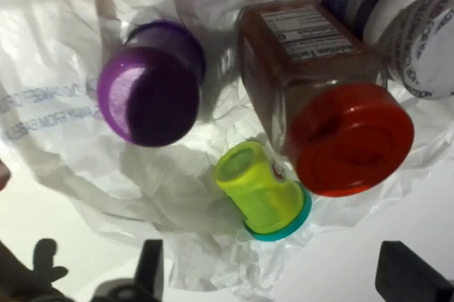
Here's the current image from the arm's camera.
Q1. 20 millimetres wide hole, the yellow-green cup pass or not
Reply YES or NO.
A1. NO.

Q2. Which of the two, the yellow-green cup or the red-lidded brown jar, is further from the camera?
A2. The yellow-green cup.

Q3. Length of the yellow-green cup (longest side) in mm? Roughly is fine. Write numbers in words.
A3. Sixty-eight millimetres.

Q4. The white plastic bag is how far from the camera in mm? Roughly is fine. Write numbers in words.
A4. One hundred sixty millimetres.

